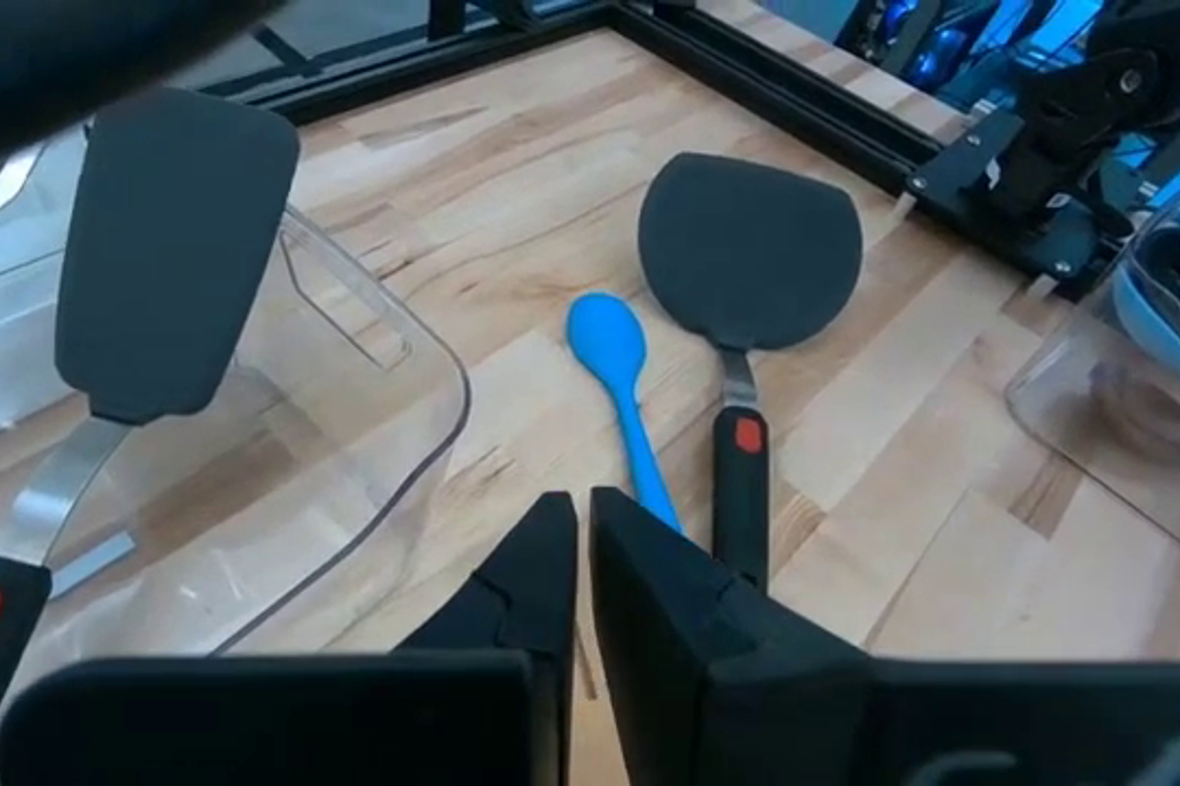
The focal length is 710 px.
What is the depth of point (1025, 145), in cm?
46.4
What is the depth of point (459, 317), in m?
0.389
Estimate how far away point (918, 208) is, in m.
0.523
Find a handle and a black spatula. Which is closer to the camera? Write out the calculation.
Handle: at (739, 429), depth ≈ 33.9 cm
Black spatula: at (191, 153), depth ≈ 25.7 cm
Comparison: 25.7 < 33.9
Answer: black spatula
